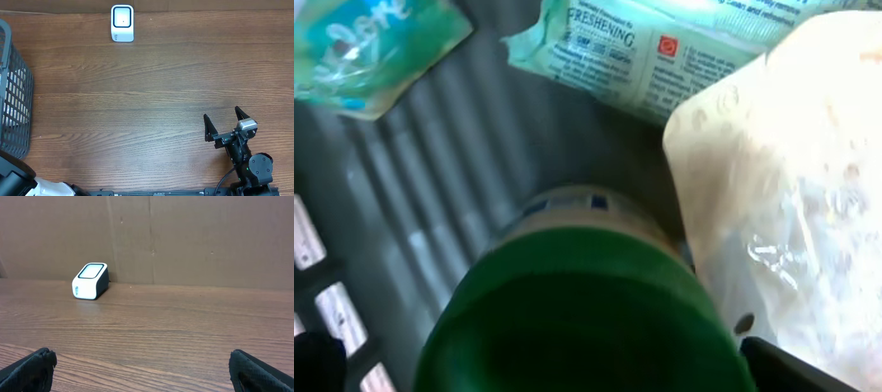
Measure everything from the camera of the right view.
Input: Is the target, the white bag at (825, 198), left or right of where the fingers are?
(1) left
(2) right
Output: 2
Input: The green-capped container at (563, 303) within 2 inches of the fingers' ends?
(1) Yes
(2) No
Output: 1
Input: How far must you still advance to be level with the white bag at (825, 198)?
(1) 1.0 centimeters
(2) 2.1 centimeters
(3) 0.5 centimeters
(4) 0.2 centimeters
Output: 2
